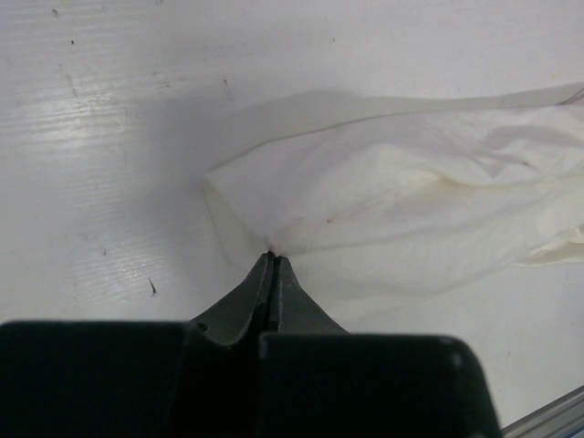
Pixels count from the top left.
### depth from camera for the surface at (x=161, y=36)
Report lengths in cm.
20.7 centimeters

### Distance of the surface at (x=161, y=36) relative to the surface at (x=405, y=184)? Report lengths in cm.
18.4 centimeters

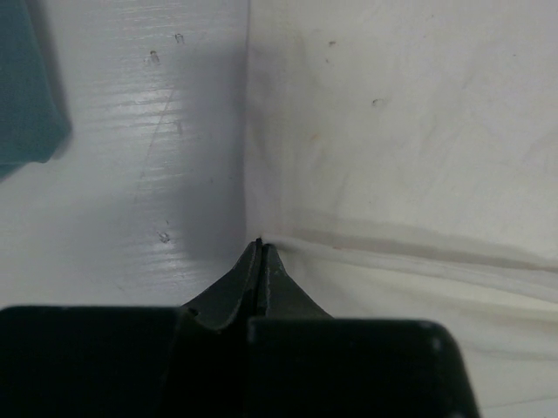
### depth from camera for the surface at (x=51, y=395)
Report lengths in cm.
2.9 centimeters

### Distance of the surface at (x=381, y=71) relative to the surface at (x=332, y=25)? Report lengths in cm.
3.1 centimeters

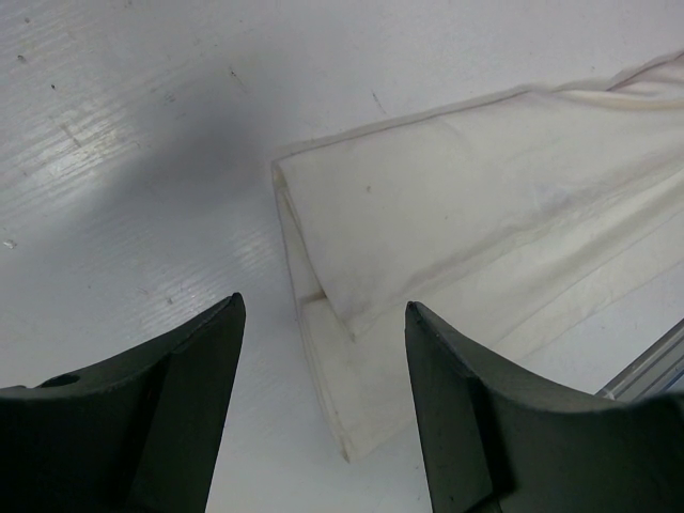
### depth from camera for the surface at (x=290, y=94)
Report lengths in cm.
24.0 centimeters

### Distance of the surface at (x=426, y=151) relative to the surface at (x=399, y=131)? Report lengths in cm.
2.4 centimeters

